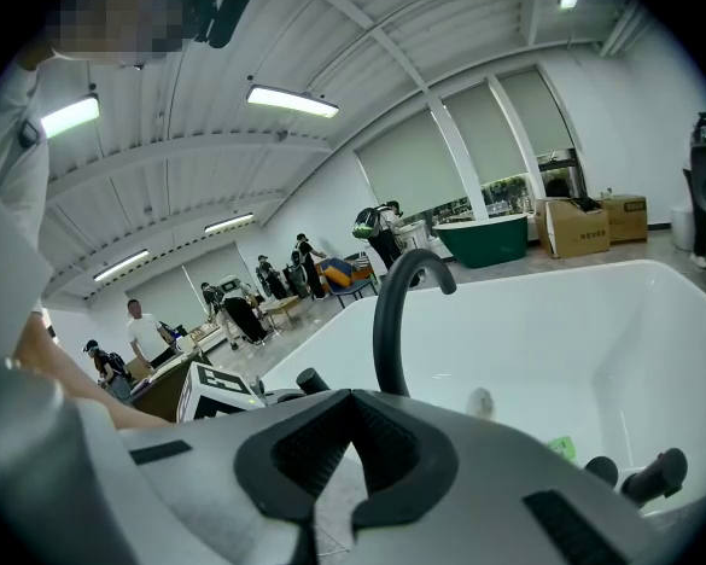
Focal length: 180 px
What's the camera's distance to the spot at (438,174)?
I'd say 2.464 meters.
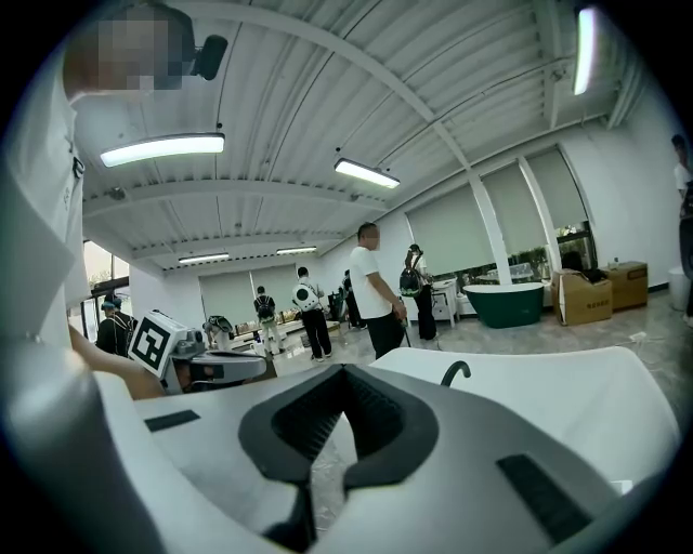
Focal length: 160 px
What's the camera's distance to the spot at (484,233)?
I'd say 2.296 meters.
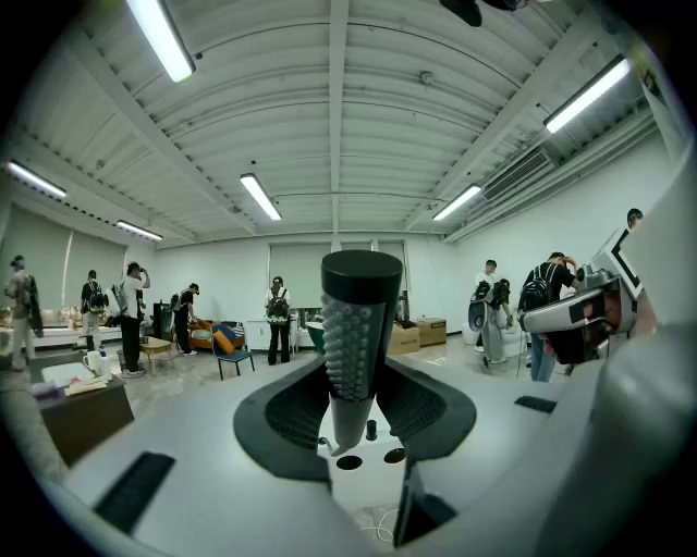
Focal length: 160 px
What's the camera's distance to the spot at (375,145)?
I'd say 1.525 meters.
